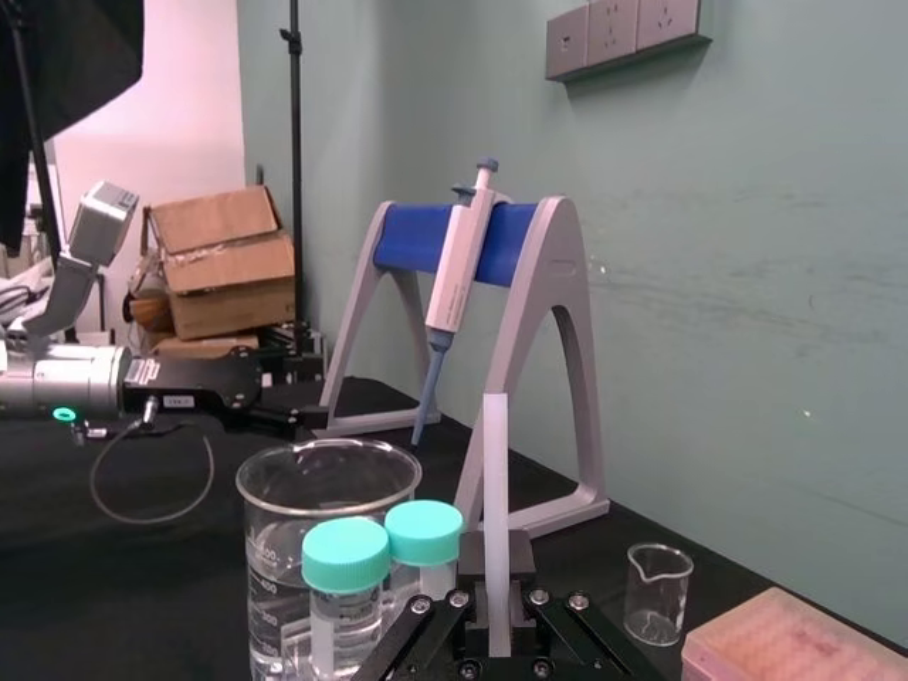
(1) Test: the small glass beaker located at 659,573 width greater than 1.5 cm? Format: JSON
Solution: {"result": true}
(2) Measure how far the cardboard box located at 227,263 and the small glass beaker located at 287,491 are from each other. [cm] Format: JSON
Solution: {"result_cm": 157.5}
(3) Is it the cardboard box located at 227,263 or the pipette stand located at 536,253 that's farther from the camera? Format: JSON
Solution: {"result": "cardboard box"}
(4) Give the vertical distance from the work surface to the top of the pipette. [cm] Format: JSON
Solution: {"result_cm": 27.0}
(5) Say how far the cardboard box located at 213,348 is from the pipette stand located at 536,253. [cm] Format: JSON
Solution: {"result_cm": 153.6}
